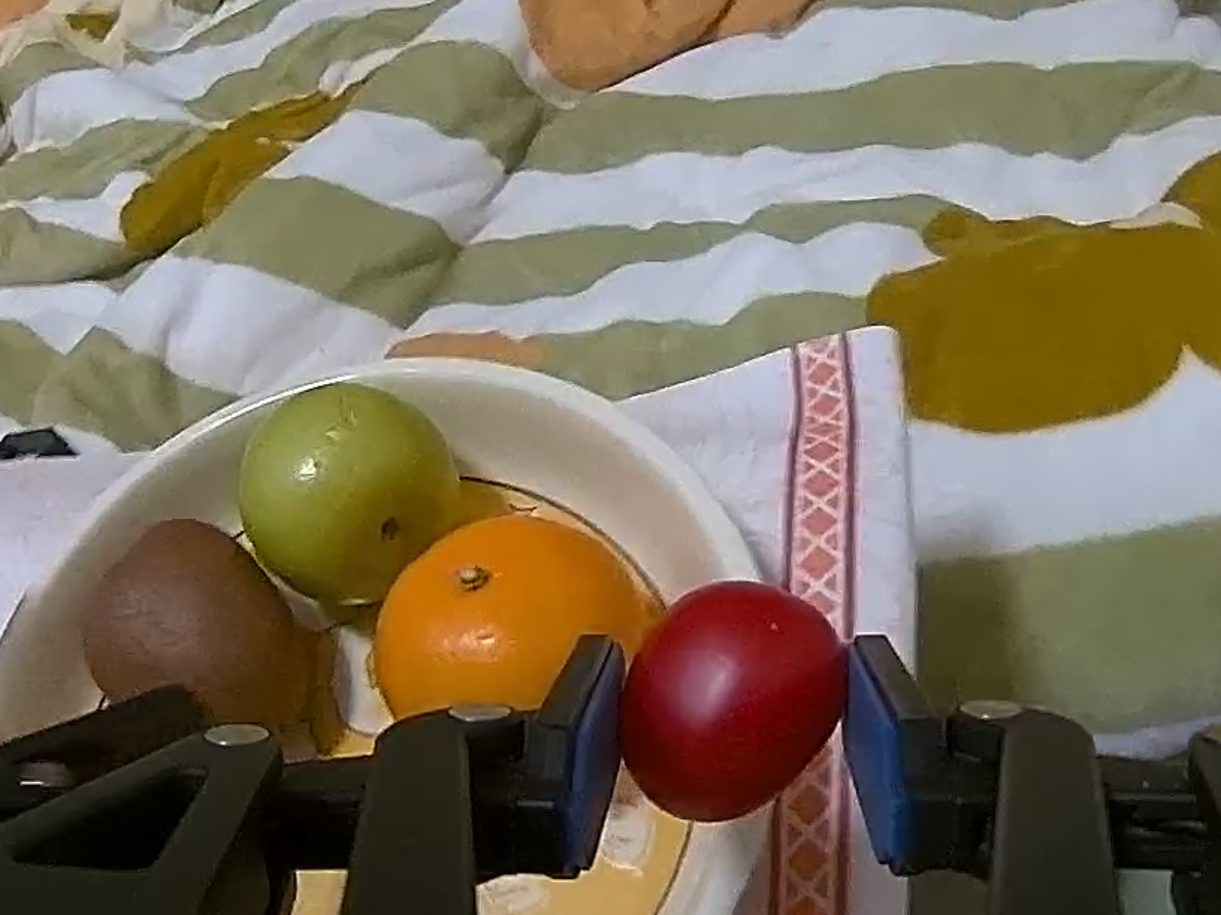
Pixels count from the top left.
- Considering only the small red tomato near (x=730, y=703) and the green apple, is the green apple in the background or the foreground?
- the background
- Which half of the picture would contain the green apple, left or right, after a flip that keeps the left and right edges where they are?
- left
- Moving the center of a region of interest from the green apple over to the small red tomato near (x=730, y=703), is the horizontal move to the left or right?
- right
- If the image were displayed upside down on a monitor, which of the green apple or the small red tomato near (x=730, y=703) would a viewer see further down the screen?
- the green apple
